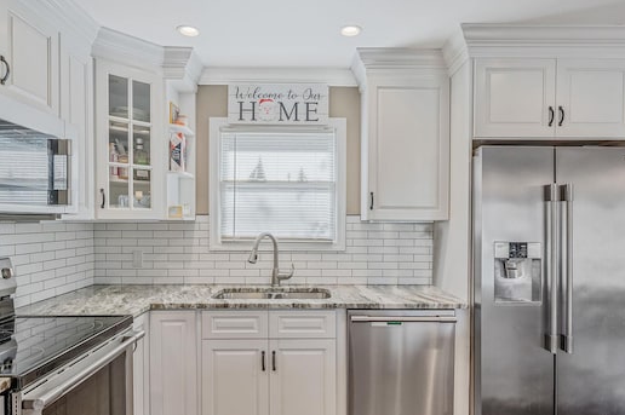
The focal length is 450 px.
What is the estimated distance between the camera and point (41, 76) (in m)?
2.07

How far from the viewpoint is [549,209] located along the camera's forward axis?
7.70ft

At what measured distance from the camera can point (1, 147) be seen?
1538 mm

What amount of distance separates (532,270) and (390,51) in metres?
1.52

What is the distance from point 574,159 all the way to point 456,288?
95 cm

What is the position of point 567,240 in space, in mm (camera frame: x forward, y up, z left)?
(2320, -169, -1302)

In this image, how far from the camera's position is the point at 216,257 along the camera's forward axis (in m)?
3.18

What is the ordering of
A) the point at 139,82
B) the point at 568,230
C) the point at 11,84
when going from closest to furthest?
the point at 11,84, the point at 568,230, the point at 139,82

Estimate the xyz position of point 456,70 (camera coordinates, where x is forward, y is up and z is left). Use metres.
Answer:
(2.77, 0.82, -0.86)

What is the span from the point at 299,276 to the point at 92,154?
153 cm

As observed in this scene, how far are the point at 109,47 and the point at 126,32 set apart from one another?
143 mm

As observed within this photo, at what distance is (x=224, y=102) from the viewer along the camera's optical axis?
3.19 meters

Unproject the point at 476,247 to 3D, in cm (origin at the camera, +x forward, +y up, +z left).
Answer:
(244, -22, -88)

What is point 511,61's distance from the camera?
2558 mm

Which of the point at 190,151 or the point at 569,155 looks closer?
the point at 569,155

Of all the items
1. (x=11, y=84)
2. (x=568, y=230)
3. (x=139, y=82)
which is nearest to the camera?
(x=11, y=84)

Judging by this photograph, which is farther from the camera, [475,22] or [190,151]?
[190,151]

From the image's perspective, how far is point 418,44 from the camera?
9.05 feet

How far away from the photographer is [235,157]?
10.6ft

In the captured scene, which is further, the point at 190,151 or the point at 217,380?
the point at 190,151

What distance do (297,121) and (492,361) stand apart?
1.94 metres

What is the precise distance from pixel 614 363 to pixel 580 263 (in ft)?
1.85

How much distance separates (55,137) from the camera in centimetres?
183
